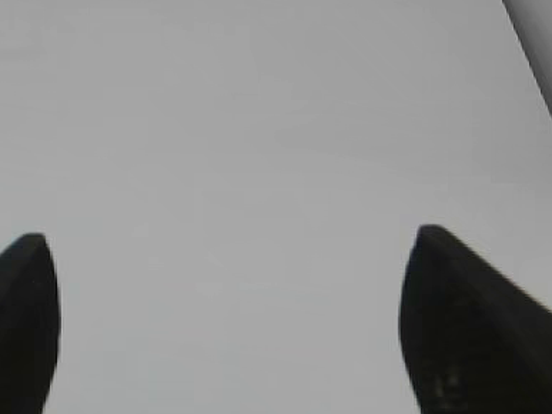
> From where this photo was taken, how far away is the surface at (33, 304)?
10.5 centimetres
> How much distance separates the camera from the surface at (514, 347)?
8.7 centimetres
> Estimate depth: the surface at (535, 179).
44.9 centimetres
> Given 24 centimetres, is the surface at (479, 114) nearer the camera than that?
no
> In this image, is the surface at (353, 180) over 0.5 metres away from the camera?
no
